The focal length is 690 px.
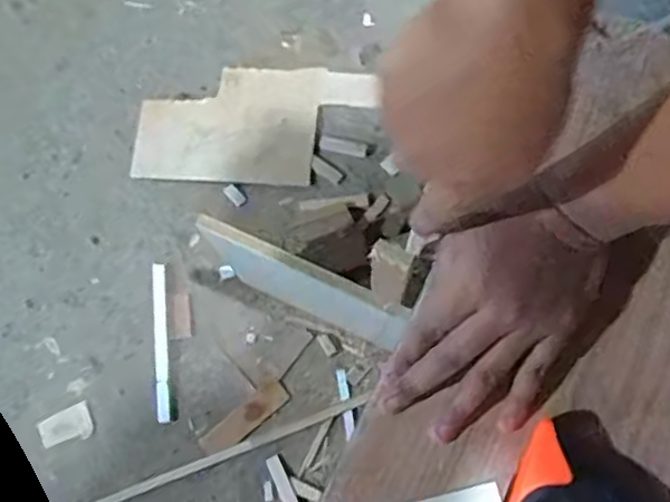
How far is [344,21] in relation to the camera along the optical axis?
4.341 ft

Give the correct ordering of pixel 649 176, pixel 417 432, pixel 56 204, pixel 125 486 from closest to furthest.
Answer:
1. pixel 649 176
2. pixel 417 432
3. pixel 125 486
4. pixel 56 204

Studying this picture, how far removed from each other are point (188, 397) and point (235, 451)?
11.9cm

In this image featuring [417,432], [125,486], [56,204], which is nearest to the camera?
[417,432]

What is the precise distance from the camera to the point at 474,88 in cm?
26.5

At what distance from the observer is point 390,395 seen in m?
0.426

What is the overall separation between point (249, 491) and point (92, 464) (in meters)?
0.259

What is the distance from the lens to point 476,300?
0.398 meters

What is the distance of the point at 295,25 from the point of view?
1.321m

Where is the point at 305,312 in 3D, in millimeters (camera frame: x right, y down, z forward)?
(-50, 106, 1182)

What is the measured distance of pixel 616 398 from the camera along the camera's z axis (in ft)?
1.412

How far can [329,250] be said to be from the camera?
1.189m

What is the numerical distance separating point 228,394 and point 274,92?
556 mm

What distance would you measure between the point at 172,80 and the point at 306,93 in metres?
0.256

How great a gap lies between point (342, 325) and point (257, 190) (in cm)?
28.7

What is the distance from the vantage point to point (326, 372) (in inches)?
45.40

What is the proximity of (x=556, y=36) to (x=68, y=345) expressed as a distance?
1.107 metres

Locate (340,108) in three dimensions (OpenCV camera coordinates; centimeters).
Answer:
(0.9, -26.1, 127.1)

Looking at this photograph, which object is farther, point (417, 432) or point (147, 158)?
point (147, 158)

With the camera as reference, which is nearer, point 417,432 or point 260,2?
point 417,432

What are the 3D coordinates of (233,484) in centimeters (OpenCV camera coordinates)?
(-16.4, 37.9, 112.5)

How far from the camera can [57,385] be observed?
116.6 centimetres
